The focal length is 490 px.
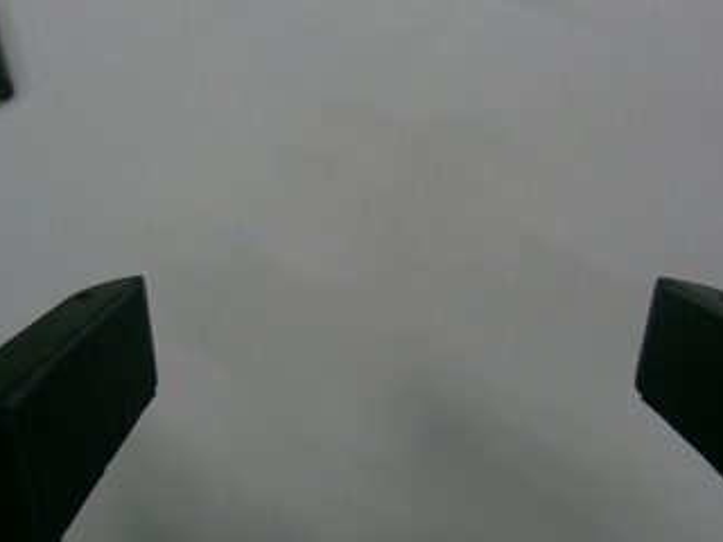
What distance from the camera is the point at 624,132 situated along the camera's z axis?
19.1 centimetres

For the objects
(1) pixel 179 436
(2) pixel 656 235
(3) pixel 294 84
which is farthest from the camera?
(3) pixel 294 84

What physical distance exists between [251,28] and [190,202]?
0.306 ft

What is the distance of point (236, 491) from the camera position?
0.147 meters

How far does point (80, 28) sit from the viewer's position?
22.8 cm

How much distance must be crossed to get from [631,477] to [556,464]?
0.070 feet

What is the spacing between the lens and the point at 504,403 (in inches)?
6.06

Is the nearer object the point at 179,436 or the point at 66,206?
the point at 179,436

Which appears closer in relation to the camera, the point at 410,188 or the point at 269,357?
the point at 269,357

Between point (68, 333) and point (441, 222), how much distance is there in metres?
0.134

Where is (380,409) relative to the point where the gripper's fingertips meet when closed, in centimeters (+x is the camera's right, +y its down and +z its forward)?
(0.0, 3.7, 4.2)

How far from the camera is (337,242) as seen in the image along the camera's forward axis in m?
0.177

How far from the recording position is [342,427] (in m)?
0.153

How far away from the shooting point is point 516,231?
6.93 inches

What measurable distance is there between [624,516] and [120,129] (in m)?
0.226

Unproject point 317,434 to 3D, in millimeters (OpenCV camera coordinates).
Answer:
(-14, 51, 152)

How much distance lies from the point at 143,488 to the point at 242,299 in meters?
0.066

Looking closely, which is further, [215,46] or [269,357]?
[215,46]

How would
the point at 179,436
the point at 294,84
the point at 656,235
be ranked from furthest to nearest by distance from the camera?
1. the point at 294,84
2. the point at 656,235
3. the point at 179,436

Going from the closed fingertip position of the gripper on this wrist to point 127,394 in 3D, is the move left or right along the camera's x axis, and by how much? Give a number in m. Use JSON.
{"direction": "left", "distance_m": 0.044}

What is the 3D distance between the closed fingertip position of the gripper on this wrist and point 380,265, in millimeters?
61

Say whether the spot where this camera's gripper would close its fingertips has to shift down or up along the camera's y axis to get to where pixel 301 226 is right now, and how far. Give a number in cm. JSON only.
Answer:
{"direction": "up", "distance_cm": 2.3}

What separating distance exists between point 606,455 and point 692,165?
0.112 metres

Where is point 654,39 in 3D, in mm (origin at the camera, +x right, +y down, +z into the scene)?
(123, -97, 208)

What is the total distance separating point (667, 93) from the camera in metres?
0.197

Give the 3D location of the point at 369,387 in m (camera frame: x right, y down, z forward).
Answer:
(0.002, 0.037, 0.157)

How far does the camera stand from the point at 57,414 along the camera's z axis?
62mm
